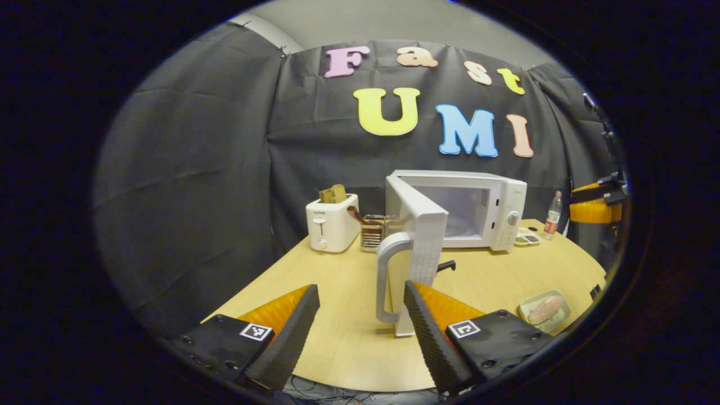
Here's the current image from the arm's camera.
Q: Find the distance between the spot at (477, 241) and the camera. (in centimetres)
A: I'd estimate 50.5cm.
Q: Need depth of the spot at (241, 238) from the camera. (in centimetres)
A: Maybe 71.6cm.
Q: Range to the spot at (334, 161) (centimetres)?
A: 91.1cm, roughly.
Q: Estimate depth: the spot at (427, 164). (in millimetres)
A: That's 868mm.
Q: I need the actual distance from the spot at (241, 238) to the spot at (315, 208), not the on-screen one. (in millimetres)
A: Somewhere around 486mm.
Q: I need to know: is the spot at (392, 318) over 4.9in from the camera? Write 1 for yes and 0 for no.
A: 1
